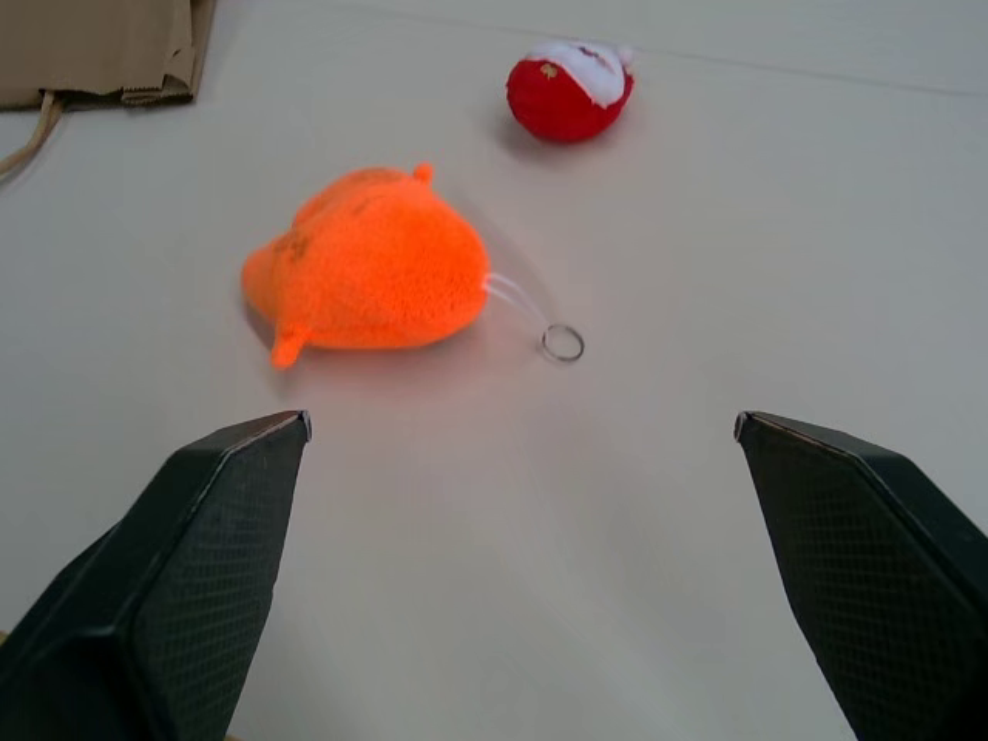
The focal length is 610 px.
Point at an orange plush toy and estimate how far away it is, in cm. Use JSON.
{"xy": [378, 269], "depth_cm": 20.9}
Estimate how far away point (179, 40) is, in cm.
36.0
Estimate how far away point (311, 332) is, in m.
0.217
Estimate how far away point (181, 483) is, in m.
0.068
